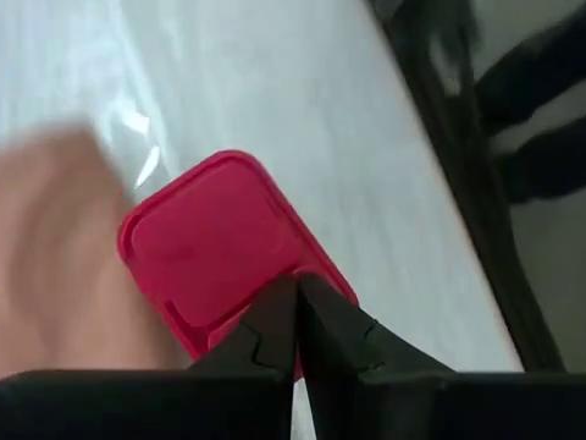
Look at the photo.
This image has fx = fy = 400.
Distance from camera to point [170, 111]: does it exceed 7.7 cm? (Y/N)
Y.
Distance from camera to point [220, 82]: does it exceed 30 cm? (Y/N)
N.
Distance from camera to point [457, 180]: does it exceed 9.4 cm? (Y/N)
Y.
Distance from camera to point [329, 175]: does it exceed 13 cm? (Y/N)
Y.
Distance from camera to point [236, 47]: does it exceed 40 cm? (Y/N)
N.
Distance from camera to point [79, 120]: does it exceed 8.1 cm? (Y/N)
Y.
